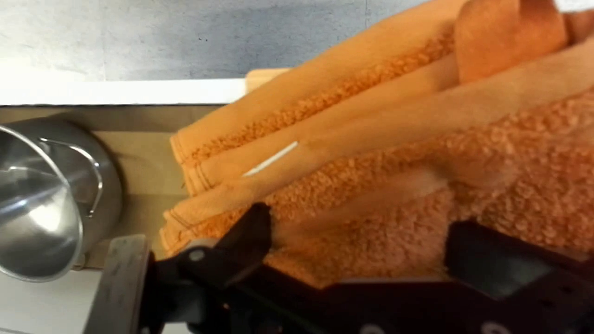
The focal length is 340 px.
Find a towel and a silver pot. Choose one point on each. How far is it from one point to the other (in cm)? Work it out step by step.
Towel: pixel (368, 186), depth ~ 12.1 cm
Silver pot: pixel (71, 183), depth ~ 23.1 cm
Difference across the image ~ 17.8 cm
Depth difference = 23.1 - 12.1 = 11.0 cm
Distance = sqrt(difference across the image**2 + depth difference**2) = sqrt(17.8**2 + 11.0**2) = 20.9 cm
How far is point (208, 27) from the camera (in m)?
0.743
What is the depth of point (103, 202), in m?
0.257
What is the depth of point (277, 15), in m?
0.708
